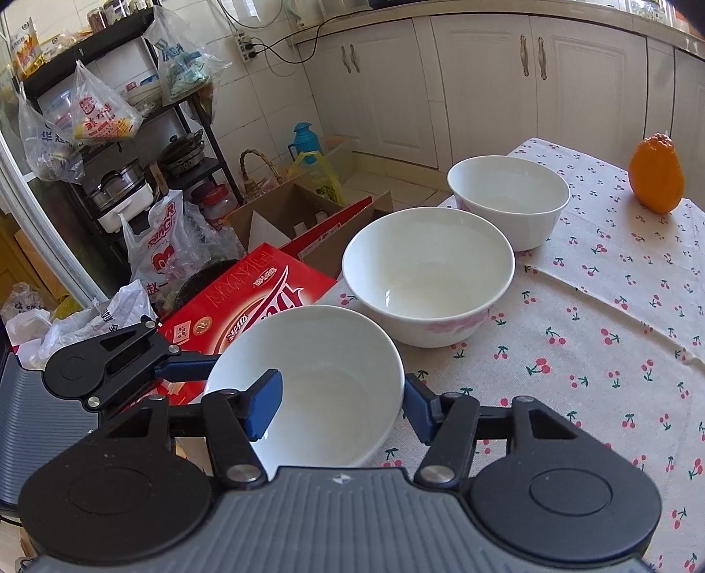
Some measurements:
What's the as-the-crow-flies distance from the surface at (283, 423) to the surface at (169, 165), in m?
1.358 m
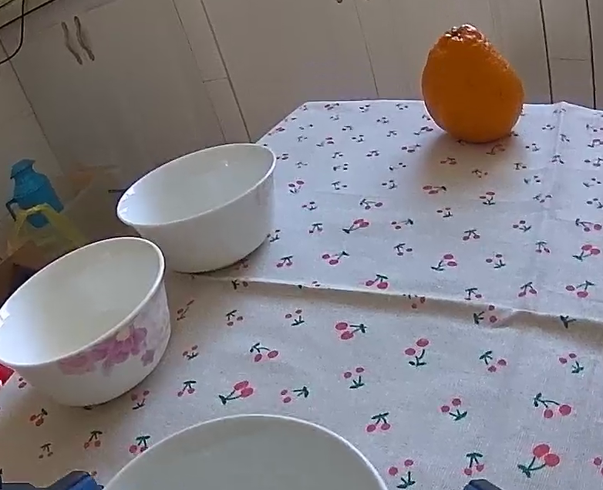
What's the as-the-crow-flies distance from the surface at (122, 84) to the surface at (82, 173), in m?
0.433 m
